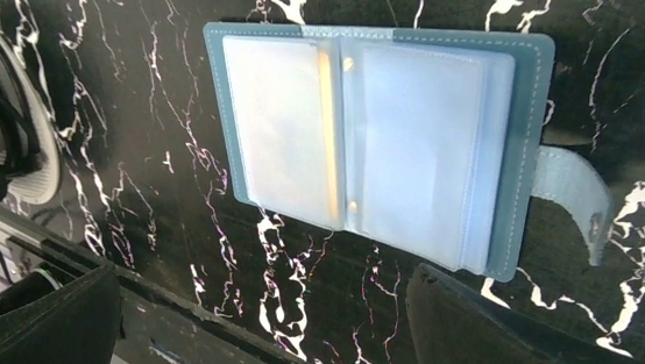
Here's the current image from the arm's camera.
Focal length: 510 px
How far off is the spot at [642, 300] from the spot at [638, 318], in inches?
0.4 in
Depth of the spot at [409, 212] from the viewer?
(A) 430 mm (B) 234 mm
(B) 234 mm
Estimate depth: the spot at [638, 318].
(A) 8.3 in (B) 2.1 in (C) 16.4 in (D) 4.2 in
(A) 8.3 in
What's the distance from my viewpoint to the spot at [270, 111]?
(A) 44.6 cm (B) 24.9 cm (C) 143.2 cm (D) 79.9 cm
(B) 24.9 cm
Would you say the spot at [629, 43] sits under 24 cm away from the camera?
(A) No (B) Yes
(B) Yes
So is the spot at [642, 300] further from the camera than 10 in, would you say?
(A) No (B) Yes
(A) No
